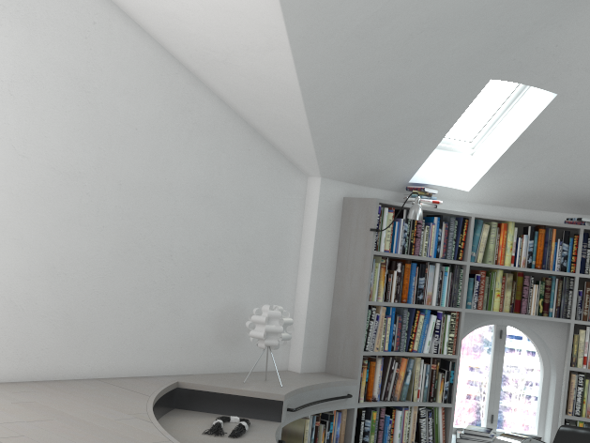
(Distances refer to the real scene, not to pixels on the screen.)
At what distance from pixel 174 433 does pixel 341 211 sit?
244 cm

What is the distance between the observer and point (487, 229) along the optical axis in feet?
22.0

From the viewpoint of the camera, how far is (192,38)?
5.12m

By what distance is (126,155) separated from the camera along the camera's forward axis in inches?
205

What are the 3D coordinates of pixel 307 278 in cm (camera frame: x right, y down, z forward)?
(9, 43, 625)

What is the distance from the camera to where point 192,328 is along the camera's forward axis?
5.63m

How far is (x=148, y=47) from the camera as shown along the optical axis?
5.28 meters

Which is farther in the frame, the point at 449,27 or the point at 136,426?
the point at 449,27

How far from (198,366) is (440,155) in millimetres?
2641

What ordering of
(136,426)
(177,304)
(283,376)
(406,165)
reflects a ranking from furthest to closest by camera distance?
1. (406,165)
2. (283,376)
3. (177,304)
4. (136,426)

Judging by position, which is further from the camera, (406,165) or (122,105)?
(406,165)

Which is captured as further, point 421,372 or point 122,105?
point 421,372

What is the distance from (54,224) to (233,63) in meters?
1.44

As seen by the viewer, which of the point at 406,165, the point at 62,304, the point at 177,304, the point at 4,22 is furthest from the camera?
the point at 406,165

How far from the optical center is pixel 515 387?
23742 mm

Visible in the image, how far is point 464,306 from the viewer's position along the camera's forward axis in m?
6.62

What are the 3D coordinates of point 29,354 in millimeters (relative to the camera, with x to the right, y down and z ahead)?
(-1504, 756, 4812)

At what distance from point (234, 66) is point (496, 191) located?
2738 millimetres

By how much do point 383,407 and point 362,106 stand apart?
93.9 inches

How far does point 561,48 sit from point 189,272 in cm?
292

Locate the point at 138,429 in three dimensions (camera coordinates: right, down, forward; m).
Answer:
(-0.72, 0.96, 3.86)

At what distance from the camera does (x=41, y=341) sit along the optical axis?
15.9 ft

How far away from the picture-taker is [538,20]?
17.2ft
